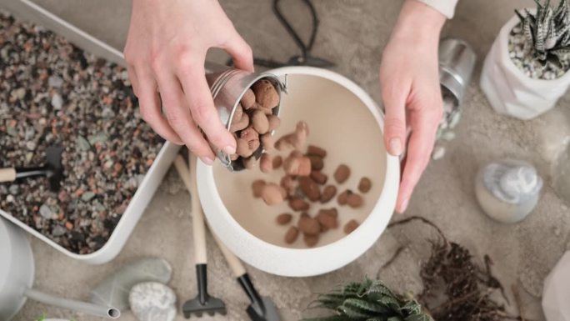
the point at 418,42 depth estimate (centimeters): 94.1
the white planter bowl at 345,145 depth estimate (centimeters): 101.7
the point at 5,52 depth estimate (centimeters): 106.0
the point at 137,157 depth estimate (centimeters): 102.5
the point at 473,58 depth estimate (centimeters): 106.1
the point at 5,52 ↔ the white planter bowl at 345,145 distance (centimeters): 36.6
